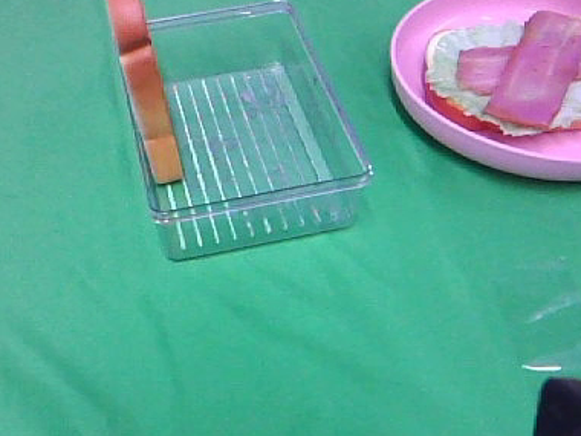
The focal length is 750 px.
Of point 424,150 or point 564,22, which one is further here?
point 564,22

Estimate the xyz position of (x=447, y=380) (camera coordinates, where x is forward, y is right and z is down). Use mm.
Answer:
(409, 83, 86)

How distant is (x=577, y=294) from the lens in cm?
45.0

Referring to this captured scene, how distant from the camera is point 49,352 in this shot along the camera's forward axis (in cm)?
41.0

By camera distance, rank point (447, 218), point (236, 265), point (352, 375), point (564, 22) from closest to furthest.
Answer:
point (352, 375)
point (236, 265)
point (447, 218)
point (564, 22)

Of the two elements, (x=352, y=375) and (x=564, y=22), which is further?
(x=564, y=22)

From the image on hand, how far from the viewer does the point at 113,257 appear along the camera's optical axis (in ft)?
1.499

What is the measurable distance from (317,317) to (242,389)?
6.3 centimetres

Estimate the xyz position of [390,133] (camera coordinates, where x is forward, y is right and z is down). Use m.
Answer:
(0.539, 0.070, -0.059)

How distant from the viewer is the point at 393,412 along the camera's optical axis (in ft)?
1.295

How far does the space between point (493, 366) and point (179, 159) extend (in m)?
0.226

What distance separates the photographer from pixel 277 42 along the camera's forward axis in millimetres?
573

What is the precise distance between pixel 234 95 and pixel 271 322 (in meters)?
0.203

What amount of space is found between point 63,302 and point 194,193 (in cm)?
11.4

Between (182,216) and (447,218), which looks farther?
(447,218)

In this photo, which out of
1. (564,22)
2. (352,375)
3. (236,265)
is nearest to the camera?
(352,375)

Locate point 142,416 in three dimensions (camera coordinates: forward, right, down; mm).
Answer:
(386, -77, 104)

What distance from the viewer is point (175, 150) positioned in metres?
0.477

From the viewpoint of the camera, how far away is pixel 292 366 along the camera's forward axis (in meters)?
0.410

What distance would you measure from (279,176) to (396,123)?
0.100 metres

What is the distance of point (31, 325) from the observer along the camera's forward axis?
0.422 metres

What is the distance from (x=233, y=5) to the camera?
2.114ft

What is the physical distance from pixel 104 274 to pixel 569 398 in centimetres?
36.9
